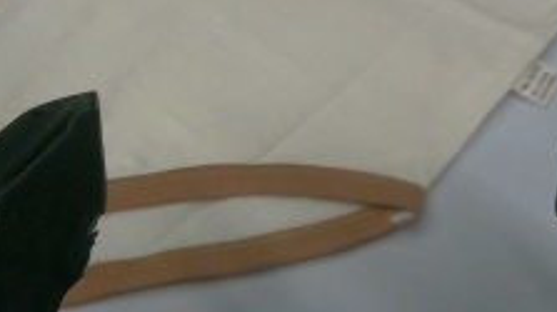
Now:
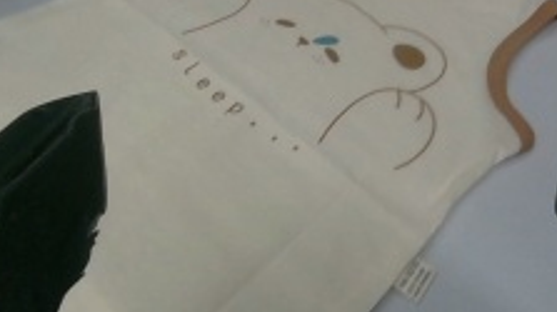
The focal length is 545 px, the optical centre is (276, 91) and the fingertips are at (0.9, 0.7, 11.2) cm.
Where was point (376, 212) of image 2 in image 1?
[481, 23]
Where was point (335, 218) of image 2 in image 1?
[433, 30]
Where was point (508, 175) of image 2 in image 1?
out of view
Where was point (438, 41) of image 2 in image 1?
out of view
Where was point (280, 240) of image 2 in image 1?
[371, 53]
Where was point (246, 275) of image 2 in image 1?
[334, 87]
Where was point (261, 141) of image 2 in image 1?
out of view
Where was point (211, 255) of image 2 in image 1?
[290, 71]
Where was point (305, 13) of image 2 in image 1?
out of view
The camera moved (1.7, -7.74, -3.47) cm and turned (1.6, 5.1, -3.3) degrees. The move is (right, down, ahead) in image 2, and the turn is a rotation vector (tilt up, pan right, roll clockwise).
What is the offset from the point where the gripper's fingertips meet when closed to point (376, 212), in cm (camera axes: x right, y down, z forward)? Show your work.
In image 1: (481, 23)
Lens distortion: small
Corrected for the turn = (481, 23) rotated by (-1.6, -5.1, 3.3) degrees = (430, 50)
Parallax in y = 50 - 212 = -162 px
Pixels from centre = 50 - 91 = -41 px
Depth = (focal length * move down - pixels from centre * move ahead) / parallax = (545 * (-7.74) - (-41) * (-3.47)) / (-162) = (-4218.3 - 142.27) / (-162) = -4360.57 / (-162) = 26.9 cm
Right of the camera = (x - centre x) * depth / focal length = (376 - 276) * 26.9 / 545 = 4.9 cm
Down from the camera = (y - centre y) * depth / focal length = (212 - 91) * 26.9 / 545 = 6.0 cm
From the fingertips = (right, down, depth) - fingertips = (4.9, 6.0, 26.9) - (0.9, 0.7, 11.2) = (4.0, 5.3, 15.7) cm
Between the fingers? no
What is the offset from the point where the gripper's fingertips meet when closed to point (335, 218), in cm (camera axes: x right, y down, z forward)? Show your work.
In image 1: (433, 30)
Lens distortion: small
Corrected for the turn = (433, 30) rotated by (-1.6, -5.1, 3.3) degrees = (384, 54)
Parallax in y = 54 - 218 = -164 px
Pixels from centre = 54 - 91 = -37 px
Depth = (focal length * move down - pixels from centre * move ahead) / parallax = (545 * (-7.74) - (-37) * (-3.47)) / (-164) = (-4218.3 - 128.39) / (-164) = -4346.69 / (-164) = 26.5 cm
Right of the camera = (x - centre x) * depth / focal length = (335 - 276) * 26.5 / 545 = 2.9 cm
Down from the camera = (y - centre y) * depth / focal length = (218 - 91) * 26.5 / 545 = 6.2 cm
From the fingertips = (right, down, depth) - fingertips = (2.9, 6.2, 26.5) - (0.9, 0.7, 11.2) = (2.0, 5.5, 15.3) cm
Between the fingers? no
